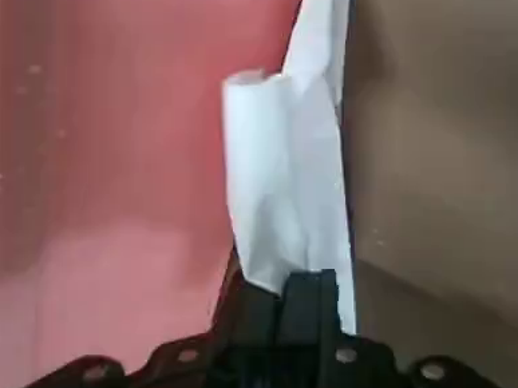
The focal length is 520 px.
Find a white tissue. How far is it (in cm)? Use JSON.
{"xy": [281, 123], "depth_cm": 15.3}
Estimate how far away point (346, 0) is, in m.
0.168
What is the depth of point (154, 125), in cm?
15.6
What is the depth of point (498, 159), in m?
0.145
